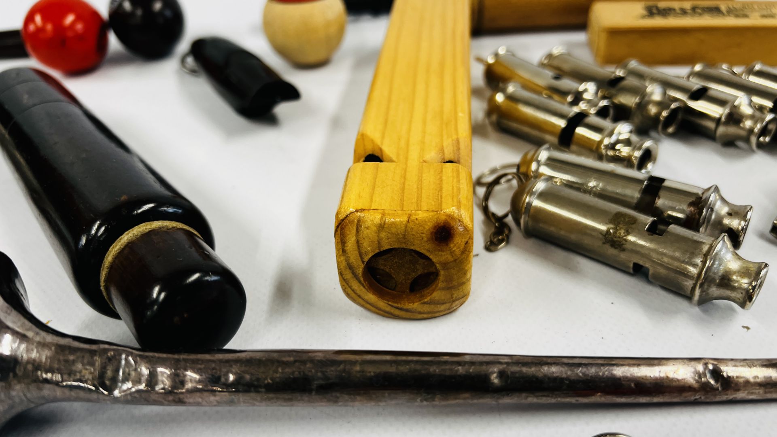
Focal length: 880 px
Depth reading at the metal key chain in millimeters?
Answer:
About 276 mm
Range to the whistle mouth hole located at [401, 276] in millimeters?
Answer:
About 239 mm
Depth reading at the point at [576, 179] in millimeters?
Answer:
About 275 mm
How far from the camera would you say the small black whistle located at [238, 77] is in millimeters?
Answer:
About 338 mm
